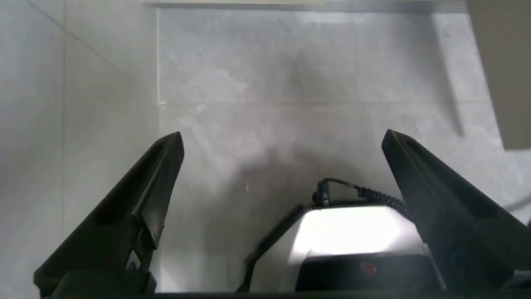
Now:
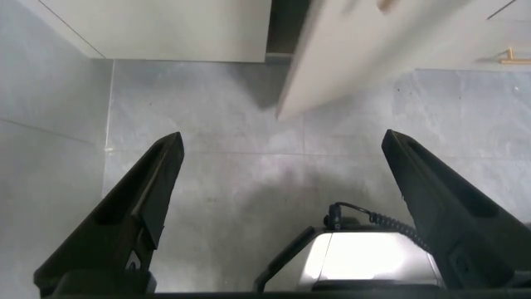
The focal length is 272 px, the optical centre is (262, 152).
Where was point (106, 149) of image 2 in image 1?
[159, 102]
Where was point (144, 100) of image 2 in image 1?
[194, 51]
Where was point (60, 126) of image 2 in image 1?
[128, 71]
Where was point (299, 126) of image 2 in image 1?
[351, 75]
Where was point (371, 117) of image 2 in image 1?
[421, 64]
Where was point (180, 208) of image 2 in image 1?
[239, 160]
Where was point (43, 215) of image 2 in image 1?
[125, 162]
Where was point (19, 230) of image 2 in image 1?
[112, 174]
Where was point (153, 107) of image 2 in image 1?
[204, 58]
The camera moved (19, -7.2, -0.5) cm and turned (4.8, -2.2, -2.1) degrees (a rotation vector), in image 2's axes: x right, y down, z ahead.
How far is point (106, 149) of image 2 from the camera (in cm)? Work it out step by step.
Match in image 1: (159, 102)
Lens distortion: small
Corrected for the turn = (159, 102) rotated by (-4.8, 2.2, 2.1) degrees = (173, 122)
Parallax in x = 173 − 106 = 67 px
Pixels from centre = 173 − 262 = -89 px
Depth = (focal length × move right − pixels from centre × move ahead) / parallax = (272 × 19 − (-89) × (-0.5)) / 67 = (5168 − 44.5) / 67 = 5123.5 / 67 = 76.5 cm
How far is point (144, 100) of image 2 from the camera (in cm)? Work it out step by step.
Match in image 1: (194, 51)
Lens distortion: small
Corrected for the turn = (194, 51) rotated by (-4.8, 2.2, 2.1) degrees = (210, 75)
Parallax in x = 210 − 144 = 66 px
Pixels from centre = 210 − 262 = -52 px
Depth = (focal length × move right − pixels from centre × move ahead) / parallax = (272 × 19 − (-52) × (-0.5)) / 66 = (5168 − 26) / 66 = 5142 / 66 = 77.9 cm
